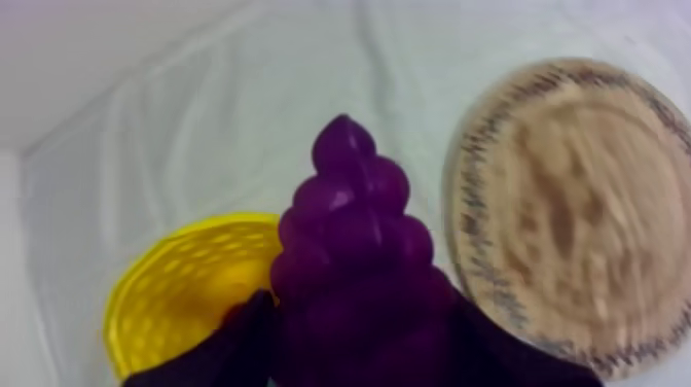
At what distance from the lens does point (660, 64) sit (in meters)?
0.36

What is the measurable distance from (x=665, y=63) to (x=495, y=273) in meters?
0.36

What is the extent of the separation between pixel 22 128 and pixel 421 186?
0.58m

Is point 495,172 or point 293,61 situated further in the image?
point 293,61

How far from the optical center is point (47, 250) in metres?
0.45

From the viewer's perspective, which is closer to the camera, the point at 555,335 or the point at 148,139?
the point at 555,335

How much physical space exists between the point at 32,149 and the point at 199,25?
354 millimetres

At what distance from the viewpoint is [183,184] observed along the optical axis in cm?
43.0

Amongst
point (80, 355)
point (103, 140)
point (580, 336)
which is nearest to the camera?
point (580, 336)

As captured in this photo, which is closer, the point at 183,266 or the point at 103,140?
the point at 183,266

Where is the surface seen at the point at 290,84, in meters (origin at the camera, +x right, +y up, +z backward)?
(-0.062, 0.127, -0.436)

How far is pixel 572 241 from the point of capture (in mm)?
341

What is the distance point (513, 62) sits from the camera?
398 mm

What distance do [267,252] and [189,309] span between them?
101 mm

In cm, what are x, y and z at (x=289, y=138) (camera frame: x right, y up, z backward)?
(-5.9, 6.2, -41.7)

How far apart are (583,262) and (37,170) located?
2.457 ft

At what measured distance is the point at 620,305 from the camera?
311 mm

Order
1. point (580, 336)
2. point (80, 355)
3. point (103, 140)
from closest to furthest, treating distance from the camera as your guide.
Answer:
point (580, 336)
point (80, 355)
point (103, 140)

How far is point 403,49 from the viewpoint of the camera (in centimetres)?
42.3

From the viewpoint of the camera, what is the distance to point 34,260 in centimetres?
44.9

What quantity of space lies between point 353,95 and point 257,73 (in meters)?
0.12

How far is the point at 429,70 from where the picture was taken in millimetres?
411

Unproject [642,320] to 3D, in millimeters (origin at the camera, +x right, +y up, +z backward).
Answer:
(294, -122, -298)
